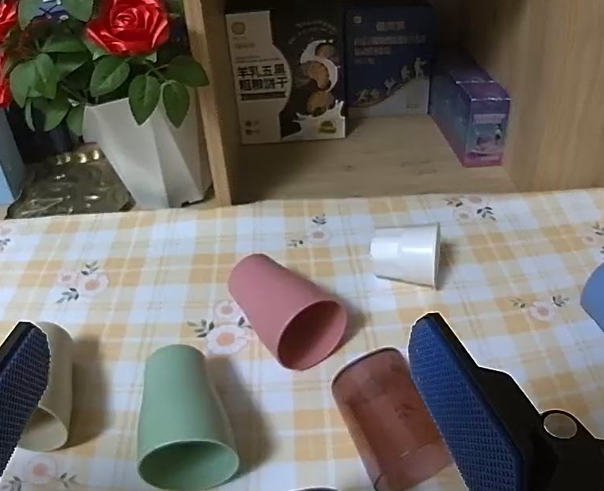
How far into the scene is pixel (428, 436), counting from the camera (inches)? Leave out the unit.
12
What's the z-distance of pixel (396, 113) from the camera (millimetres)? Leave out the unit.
848
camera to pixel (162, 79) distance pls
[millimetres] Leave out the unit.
468
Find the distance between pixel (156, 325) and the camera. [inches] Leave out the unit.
18
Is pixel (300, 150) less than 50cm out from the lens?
no
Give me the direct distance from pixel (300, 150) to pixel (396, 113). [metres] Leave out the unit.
0.21
